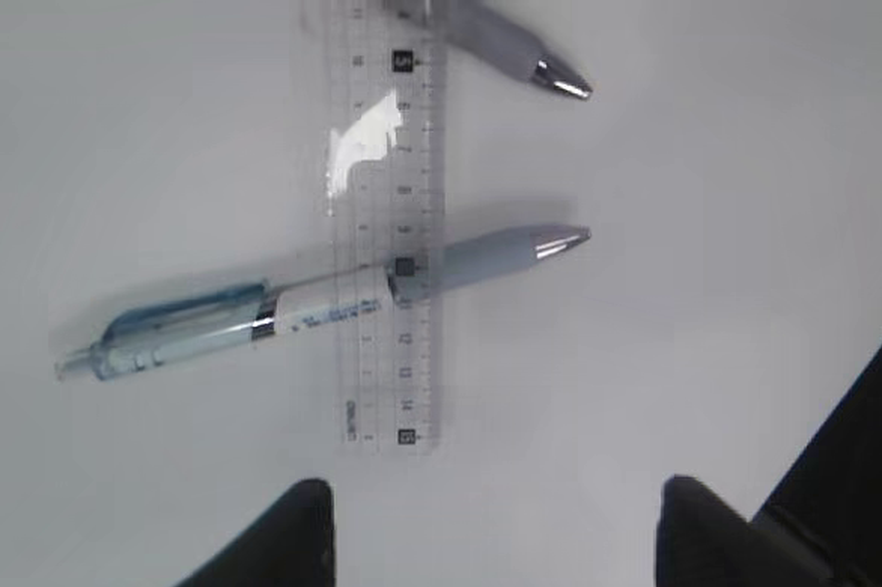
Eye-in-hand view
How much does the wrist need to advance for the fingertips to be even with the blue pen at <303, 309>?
about 3.4 inches

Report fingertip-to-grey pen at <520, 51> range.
about 4.6 inches

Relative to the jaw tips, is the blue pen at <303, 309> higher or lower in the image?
higher

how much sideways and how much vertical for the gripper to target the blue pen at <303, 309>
left: 2.0 inches; up: 0.3 inches

